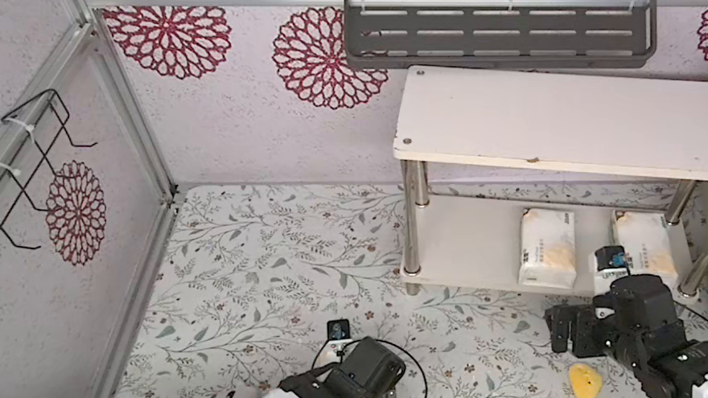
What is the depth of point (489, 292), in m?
1.07
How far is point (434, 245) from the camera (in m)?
1.05
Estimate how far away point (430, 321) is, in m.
1.04
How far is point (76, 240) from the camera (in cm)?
97.7
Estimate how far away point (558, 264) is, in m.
0.96
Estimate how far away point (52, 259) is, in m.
0.93
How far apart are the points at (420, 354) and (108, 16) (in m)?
0.76
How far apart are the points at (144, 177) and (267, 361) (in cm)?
50.6
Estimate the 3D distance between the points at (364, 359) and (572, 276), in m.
0.41
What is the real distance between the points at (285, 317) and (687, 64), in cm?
85.3
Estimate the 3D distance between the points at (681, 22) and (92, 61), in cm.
100.8
